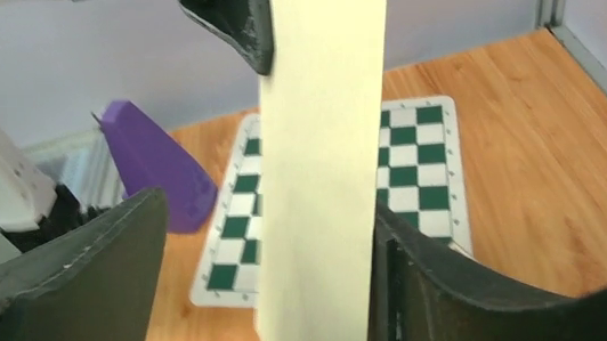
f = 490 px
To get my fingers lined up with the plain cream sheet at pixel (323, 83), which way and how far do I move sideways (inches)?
0.8 inches to the right
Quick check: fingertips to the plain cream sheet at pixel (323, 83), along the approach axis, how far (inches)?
0.9 inches
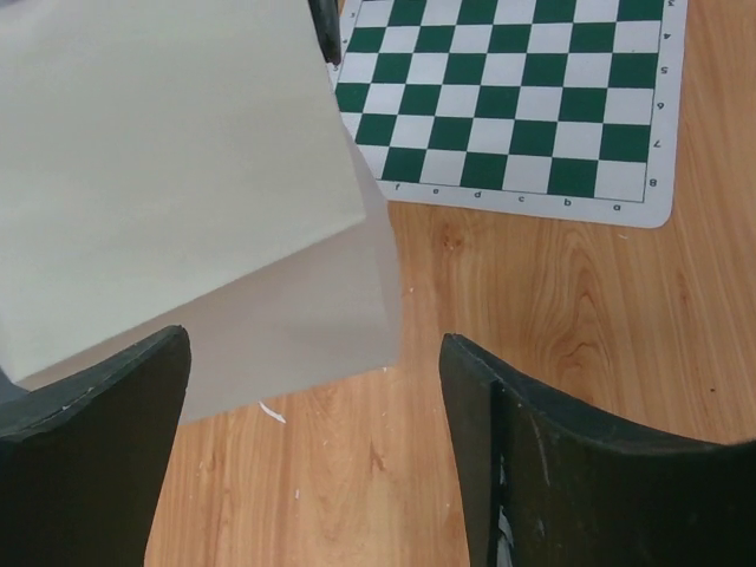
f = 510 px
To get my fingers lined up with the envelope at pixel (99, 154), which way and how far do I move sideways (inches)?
2.3 inches to the left
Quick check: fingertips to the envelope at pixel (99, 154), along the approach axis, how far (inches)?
1.3 inches
